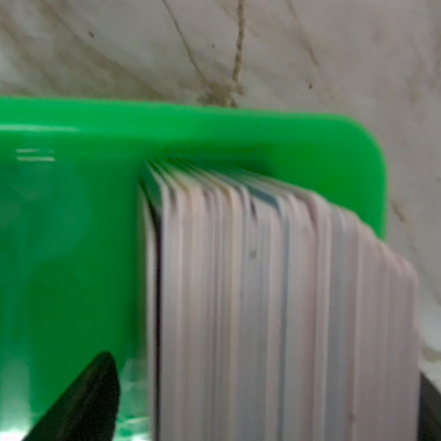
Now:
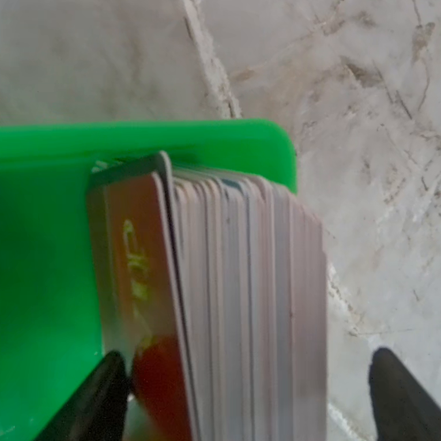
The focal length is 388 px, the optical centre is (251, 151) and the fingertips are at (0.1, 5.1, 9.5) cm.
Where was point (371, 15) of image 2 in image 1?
out of view
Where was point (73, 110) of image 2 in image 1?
[381, 96]
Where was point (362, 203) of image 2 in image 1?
out of view
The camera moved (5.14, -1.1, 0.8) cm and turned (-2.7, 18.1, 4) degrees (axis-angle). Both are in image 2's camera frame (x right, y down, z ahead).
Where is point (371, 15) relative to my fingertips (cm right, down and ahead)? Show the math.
In image 1: out of view, so can't triangulate
Depth by eye ≈ 17.0 cm
Right of the camera ≈ 5.3 cm
Down from the camera ≈ -5.5 cm
From the fingertips = (right, down, depth) − fingertips = (5.3, -5.5, 17.0) − (0.1, 5.1, 9.5) = (5.2, -10.6, 7.5) cm
Between the fingers? no
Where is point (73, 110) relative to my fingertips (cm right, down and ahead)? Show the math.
In image 1: (381, 96)
Lens distortion: small
With the camera's turn undone = (381, 96) rotated by (2.7, -18.1, -4) degrees = (250, 76)
Disparity in x = 250 − 73 = 177 px
Pixels from centre = 250 − 251 = -1 px
Depth = (focal length × move right − pixels from centre × move ahead) / disparity = (388 × 5.14 − (-1) × 0.8) / 177 = (1994.32 − (-0.8)) / 177 = 1995.12 / 177 = 11.3 cm
Right of the camera = (x − centre x) × depth / focal length = (73 − 251) × 11.3 / 388 = -5.2 cm
Down from the camera = (y − centre y) × depth / focal length = (110 − 151) × 11.3 / 388 = -1.2 cm
From the fingertips = (right, down, depth) − fingertips = (-5.2, -1.2, 11.3) − (0.1, 5.1, 9.5) = (-5.3, -6.3, 1.8) cm
Between the fingers? no
